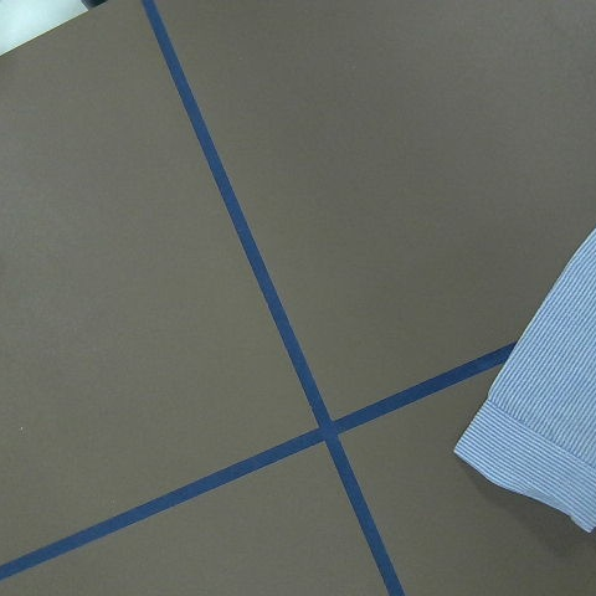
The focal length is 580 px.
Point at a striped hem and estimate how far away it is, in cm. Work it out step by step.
Position in the image: (517, 458)
Edge pixels: (534, 496), (564, 449)
Span in pixels = √((564 − 534)² + (496 − 449)²) = 56 px
Actual span ≈ 3.6 cm
Distance = focal length × actual span / span in pixels = 580 × 3.6 / 56 = 37.3 cm
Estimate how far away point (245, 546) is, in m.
0.412
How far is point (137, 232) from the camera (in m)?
0.457
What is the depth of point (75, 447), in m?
0.439
